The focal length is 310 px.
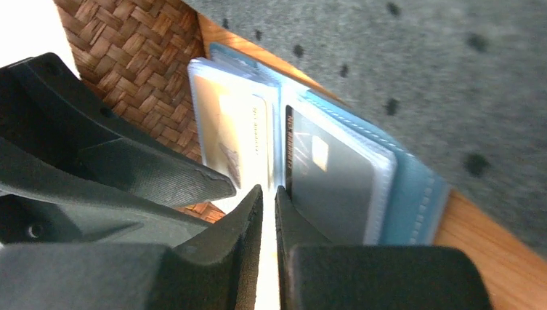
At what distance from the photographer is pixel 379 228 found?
0.098 meters

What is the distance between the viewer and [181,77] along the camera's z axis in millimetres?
206

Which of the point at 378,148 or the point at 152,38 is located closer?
the point at 378,148

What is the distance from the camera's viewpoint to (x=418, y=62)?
0.061m

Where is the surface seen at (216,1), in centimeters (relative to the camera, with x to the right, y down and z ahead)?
(-2.3, -6.2, 12.6)

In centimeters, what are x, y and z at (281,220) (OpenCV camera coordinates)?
(0.3, 2.1, 10.0)

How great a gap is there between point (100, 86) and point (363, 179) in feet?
0.538

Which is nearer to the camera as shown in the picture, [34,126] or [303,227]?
[303,227]

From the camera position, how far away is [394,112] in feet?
0.226

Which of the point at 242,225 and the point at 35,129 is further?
the point at 35,129

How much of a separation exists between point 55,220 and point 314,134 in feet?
0.409

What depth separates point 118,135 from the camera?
164 mm

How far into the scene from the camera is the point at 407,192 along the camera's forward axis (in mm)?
87

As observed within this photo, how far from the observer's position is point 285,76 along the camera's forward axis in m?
0.131

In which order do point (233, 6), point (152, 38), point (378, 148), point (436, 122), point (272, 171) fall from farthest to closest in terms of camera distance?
point (152, 38), point (272, 171), point (233, 6), point (378, 148), point (436, 122)

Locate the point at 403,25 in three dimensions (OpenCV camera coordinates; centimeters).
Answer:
(2.7, -2.6, 6.3)

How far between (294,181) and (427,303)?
0.364 feet

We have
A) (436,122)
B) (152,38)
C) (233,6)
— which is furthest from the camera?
(152,38)

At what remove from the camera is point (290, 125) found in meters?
0.133

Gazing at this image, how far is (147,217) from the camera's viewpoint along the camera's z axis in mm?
142

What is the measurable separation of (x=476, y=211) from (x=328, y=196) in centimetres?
5.4

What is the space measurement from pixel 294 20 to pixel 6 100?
0.461 feet

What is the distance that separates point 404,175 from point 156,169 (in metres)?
0.133
